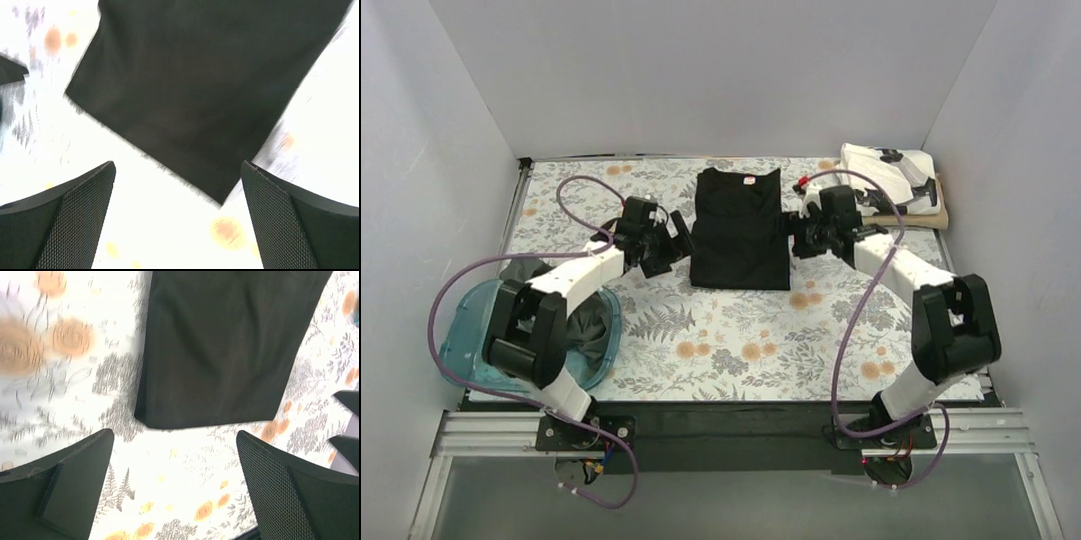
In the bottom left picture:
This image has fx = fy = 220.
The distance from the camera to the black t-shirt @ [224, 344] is 222 millimeters.
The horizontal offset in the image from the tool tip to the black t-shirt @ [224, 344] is 51 millimeters to the right.
